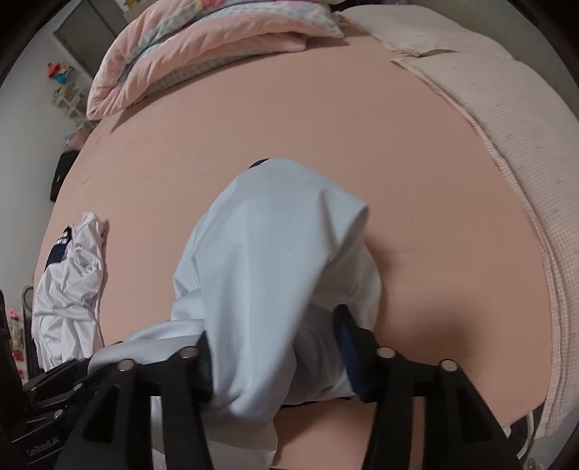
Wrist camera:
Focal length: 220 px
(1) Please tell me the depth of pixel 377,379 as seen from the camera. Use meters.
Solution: 0.069 meters
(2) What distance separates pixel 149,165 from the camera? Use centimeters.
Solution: 37.1 centimeters
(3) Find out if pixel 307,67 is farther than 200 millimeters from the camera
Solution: yes
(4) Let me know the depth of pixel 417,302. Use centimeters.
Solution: 17.9 centimeters
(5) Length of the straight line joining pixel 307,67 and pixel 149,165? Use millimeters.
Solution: 395 millimeters
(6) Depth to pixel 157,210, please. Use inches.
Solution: 12.2 inches
